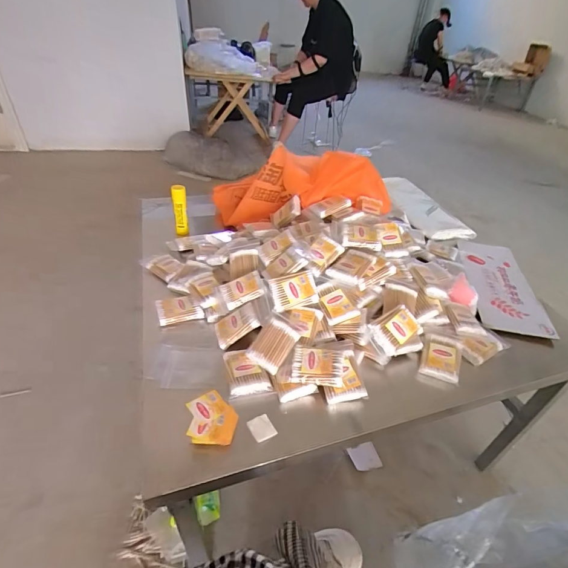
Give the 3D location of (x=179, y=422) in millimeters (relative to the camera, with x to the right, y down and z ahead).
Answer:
(-280, 372, 924)

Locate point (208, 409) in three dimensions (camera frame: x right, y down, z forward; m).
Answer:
(-0.098, 0.163, 0.447)

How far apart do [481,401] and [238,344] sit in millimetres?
390

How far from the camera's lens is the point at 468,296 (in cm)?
67.1

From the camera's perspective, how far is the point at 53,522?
0.78 m

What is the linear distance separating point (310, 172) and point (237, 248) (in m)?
0.26

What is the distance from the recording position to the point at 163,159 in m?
2.45

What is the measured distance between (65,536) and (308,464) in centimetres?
55.8

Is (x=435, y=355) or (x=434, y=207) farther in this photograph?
(x=434, y=207)

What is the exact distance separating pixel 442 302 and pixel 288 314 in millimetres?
299

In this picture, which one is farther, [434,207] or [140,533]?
[434,207]

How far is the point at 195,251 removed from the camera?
2.474 feet

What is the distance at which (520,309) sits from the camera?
0.68 metres

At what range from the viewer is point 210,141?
8.168 ft

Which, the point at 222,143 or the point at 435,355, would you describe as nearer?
the point at 435,355

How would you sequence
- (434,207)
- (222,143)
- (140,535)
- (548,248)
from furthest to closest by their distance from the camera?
(222,143) → (548,248) → (434,207) → (140,535)

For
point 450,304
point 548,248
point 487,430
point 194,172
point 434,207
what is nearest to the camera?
point 450,304

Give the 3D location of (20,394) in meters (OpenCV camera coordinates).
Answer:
(-0.786, 0.328, 1.041)

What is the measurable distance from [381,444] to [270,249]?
61.2 centimetres

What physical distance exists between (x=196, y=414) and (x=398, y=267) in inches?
17.03

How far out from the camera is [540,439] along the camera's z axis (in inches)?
38.30

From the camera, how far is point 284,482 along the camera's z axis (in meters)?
0.85

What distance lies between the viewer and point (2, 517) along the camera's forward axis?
2.574ft
